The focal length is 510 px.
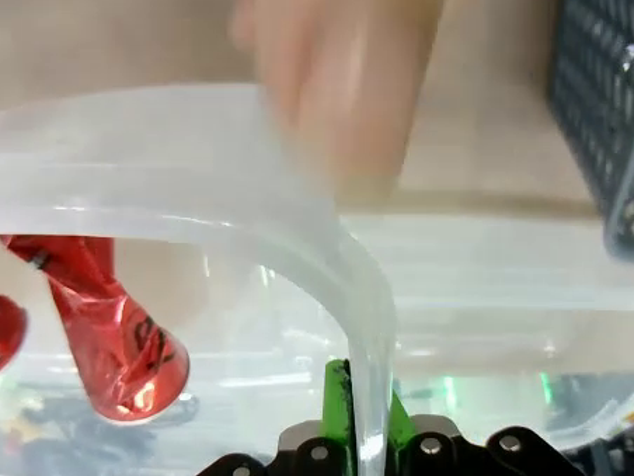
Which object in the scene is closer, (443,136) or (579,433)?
(443,136)

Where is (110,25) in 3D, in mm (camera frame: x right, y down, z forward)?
(-123, -126, 267)

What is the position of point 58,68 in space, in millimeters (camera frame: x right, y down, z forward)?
(-164, -109, 283)

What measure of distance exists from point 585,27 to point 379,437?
222 mm

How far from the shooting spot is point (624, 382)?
0.37m

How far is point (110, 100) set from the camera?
0.982 ft

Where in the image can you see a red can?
(111, 323)

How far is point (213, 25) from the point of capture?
0.27 meters

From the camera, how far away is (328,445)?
11.2cm

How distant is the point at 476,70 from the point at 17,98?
0.971ft

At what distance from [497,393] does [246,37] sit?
401mm

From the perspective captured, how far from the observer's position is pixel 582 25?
8.77 inches

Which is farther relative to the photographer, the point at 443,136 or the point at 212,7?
the point at 443,136

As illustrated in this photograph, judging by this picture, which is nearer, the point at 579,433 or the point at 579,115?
the point at 579,115

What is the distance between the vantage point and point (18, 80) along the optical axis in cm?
28.6

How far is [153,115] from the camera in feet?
0.99

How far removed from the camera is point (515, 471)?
0.10m

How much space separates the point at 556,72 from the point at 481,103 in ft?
0.17
